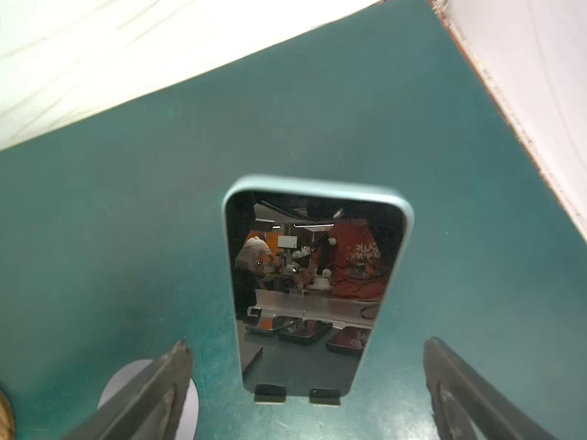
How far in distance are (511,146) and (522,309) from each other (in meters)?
0.157

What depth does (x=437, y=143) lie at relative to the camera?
25.6 cm

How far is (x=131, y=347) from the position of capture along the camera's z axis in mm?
234

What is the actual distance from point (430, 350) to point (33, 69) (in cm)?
36.0

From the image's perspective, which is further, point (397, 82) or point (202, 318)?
point (397, 82)

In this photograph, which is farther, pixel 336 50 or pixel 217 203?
pixel 336 50

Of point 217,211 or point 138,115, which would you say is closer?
point 217,211

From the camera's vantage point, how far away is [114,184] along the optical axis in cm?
26.2

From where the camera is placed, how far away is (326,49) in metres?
0.282

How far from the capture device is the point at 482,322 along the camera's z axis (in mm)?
225

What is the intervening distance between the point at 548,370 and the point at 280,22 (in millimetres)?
425

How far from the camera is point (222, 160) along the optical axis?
0.262m

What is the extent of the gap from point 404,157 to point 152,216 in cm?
26.5

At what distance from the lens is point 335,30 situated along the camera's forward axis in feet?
0.938

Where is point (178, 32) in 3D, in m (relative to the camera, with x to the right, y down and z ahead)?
(-0.116, -0.177, 0.250)

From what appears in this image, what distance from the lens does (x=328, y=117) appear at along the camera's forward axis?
266 mm

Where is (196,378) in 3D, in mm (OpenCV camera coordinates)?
(-85, 131, 228)

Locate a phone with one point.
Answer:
(319, 290)
